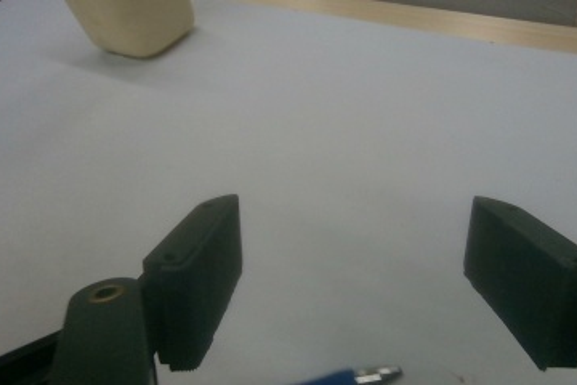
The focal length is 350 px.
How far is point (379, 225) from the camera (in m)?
0.192
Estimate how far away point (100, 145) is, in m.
0.253
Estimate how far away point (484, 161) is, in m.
0.216
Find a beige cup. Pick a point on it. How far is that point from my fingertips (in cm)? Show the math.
Where the fingertips would meet: pixel (349, 213), depth ≈ 11.2 cm
Beige cup: pixel (132, 28), depth ≈ 29.8 cm
Forward = object depth - fingertip depth = 29.8 - 11.2 = 18.6 cm
Right of the fingertips ≈ -17.2 cm
Down from the fingertips ≈ -14.8 cm
Total distance = √(forward² + right² + down²) = √(18.6² + (-17.2)² + (-14.8)²) = 29.3 cm
